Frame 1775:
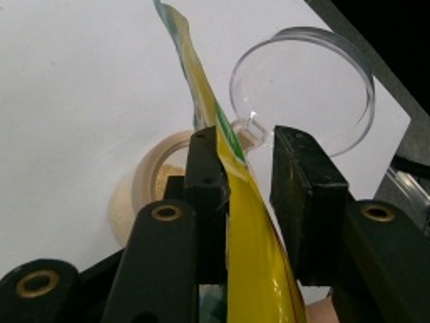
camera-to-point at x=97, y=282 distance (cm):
7.0
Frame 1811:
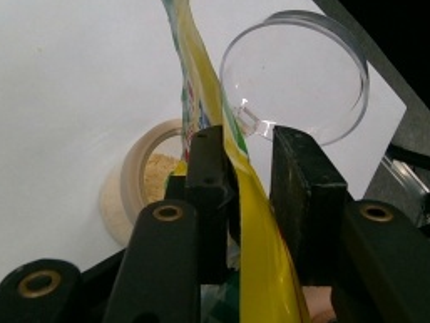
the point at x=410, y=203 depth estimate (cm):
139.5
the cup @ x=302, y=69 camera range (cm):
18.8
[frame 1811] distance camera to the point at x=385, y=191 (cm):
136.0
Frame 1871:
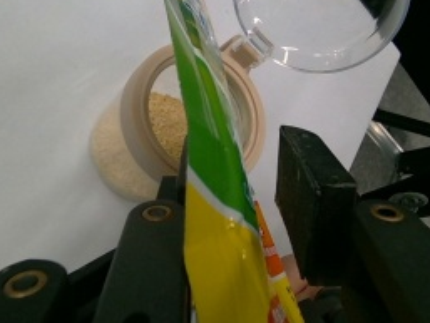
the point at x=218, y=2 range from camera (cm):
32.3
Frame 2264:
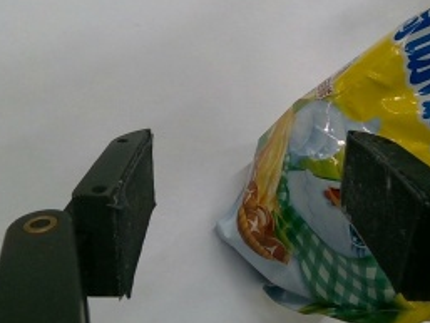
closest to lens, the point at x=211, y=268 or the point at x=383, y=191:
point at x=383, y=191
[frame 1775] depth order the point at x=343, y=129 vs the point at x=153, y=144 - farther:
point at x=153, y=144
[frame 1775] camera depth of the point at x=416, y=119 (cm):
152.8
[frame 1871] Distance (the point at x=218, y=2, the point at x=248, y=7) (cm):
15.7
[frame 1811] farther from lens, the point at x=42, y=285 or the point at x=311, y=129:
point at x=311, y=129
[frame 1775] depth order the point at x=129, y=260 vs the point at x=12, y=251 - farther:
point at x=12, y=251
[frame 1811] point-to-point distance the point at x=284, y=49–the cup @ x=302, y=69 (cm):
1.5
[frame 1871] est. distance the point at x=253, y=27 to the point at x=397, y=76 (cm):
159.0
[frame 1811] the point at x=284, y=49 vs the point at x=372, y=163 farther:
point at x=372, y=163
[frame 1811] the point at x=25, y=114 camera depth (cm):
26.6
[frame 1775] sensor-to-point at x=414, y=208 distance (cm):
139.1
